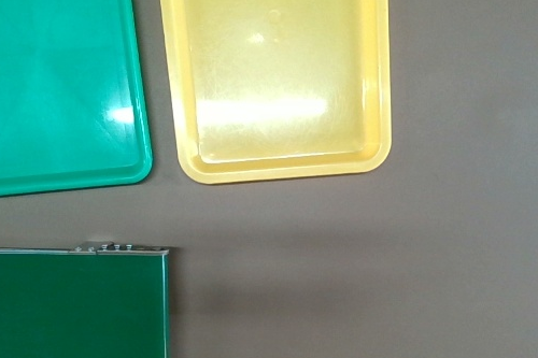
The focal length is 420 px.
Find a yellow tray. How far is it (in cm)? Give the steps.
Location: (274, 75)
Endpoints: (168, 82), (390, 75)
Apparent size = √((390 − 168)² + (82 − 75)²) = 222 px
True size ≈ 26.6 cm
Distance from the camera = focal length × true size ÷ apparent size = 420 × 26.6 ÷ 222 = 50.3 cm
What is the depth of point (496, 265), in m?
0.578
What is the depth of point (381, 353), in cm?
59.6
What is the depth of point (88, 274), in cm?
49.0
